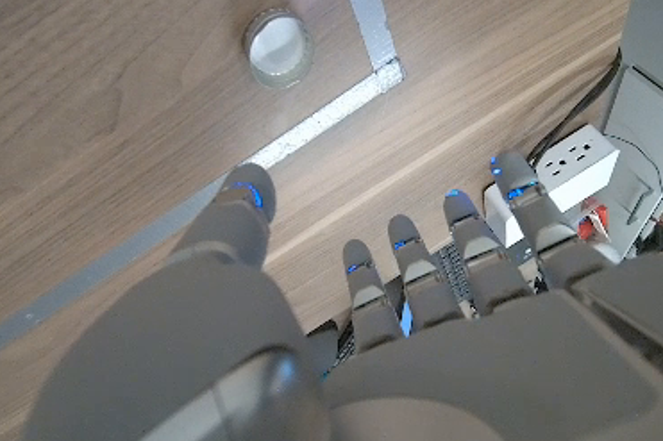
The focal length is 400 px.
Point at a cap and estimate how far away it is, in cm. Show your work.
Position in the image: (274, 47)
Opposite edges: (245, 48), (310, 48)
Size in the image = 310 - 245 = 65 px
Real size ≈ 3.9 cm
Depth = focal length * real size / size in the image = 400 * 3.9 / 65 = 24.0 cm
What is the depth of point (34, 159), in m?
0.218
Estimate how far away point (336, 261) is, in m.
0.422
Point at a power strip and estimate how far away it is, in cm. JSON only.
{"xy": [576, 163], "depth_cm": 42.6}
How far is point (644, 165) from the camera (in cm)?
147.9
